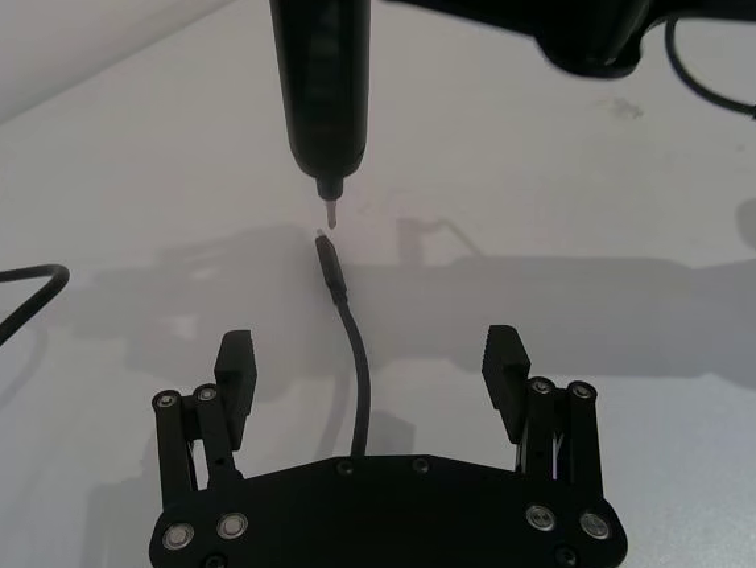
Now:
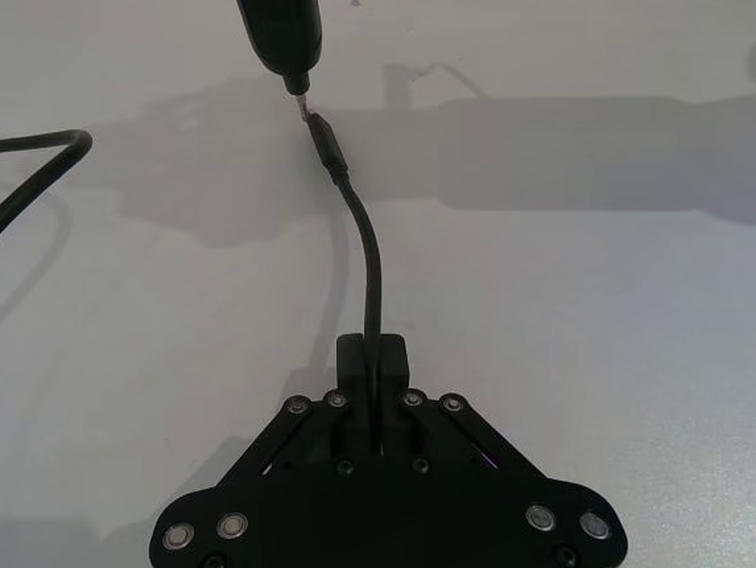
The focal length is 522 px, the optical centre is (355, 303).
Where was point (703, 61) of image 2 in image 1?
[633, 161]
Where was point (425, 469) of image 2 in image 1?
on the gripper
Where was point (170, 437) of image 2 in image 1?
[136, 551]
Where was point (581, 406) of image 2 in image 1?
hidden
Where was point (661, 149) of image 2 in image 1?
[600, 244]
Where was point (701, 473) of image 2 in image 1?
[654, 563]
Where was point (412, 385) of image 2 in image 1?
hidden
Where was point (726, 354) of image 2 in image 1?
[671, 440]
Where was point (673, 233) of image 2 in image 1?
[615, 323]
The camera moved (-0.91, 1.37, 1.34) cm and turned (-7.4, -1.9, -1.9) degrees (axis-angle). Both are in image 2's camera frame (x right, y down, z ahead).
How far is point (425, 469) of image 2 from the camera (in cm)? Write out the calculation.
Same point in image 1: it moves with the camera, so can't triangulate
Depth by eye ≈ 12.1 cm
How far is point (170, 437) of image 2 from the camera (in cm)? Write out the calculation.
Same point in image 1: (136, 551)
Lens distortion: small
Corrected for the turn = (136, 551) rotated by (7.4, 1.9, 1.9) degrees = (160, 464)
Parallax in y = 464 - 437 = 27 px
Pixels from centre = 464 - 303 = 161 px
Depth = (focal length × move down - pixels from centre × move ahead) / parallax = (522 × 1.37 - 161 × 1.34) / 27 = (715.14 - 215.74) / 27 = 499.4 / 27 = 18.5 cm
